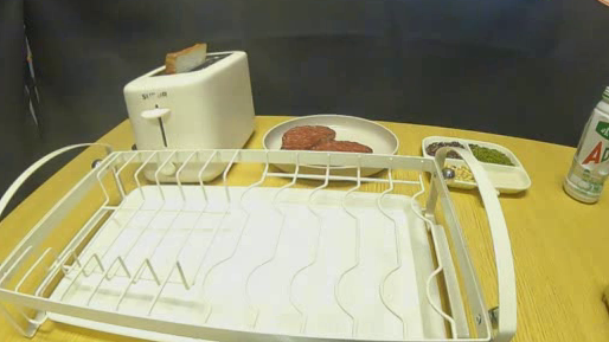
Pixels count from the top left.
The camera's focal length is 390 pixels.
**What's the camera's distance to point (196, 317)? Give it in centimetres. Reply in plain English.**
29.1 cm or so.

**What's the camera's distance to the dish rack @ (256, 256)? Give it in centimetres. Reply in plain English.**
36.1 cm or so.

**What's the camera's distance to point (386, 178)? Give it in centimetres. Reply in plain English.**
49.8 cm or so.

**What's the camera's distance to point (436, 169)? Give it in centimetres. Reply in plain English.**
36.6 cm or so.

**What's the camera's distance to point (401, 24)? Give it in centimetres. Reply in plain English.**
71.6 cm or so.

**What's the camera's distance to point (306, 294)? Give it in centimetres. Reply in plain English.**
31.3 cm or so.

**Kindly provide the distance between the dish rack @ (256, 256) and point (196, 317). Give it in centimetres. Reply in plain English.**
~9.4 cm

